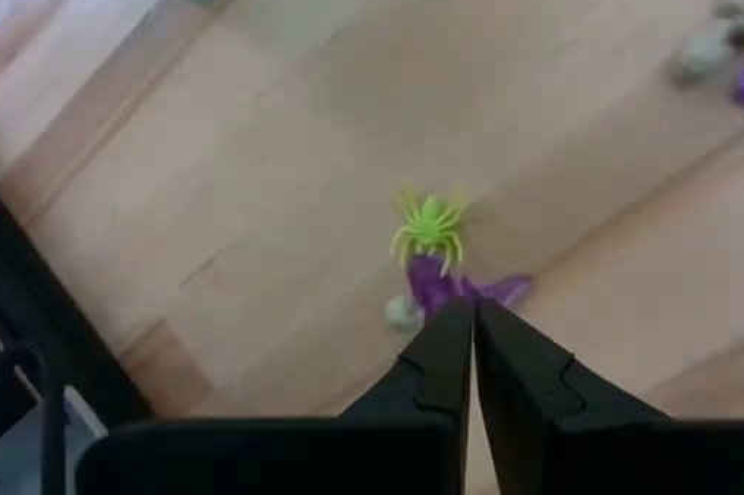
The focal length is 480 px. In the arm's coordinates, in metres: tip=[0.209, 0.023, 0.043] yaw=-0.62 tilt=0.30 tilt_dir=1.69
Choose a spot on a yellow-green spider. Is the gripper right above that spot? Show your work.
Yellow-green spider: at (429, 236)
Going straight down, the gripper lands at: (492, 268)
Error right in the image ≈ -0.023 m
Error up in the image ≈ 0.011 m
Image right, in the arm's axes = (cos(yaw), sin(yaw)) = (cos(-0.62), sin(-0.62)) = (0.814, -0.581)
Image up, in the arm's axes = (-sin(yaw), cos(yaw)) = (0.581, 0.814)
Move = error right · image right + error up · image up = -0.023 · (0.814, -0.581) + 0.011 · (0.581, 0.814) = (-0.012, 0.022) m
Target = tip + move = (0.209, 0.023) + (-0.012, 0.022) = (0.197, 0.045) m
Distance to move = √((-0.012)² + 0.022²) = 0.025 m
Lined up (within 0.02 m)? 0.025 ≥ 0.02, so no
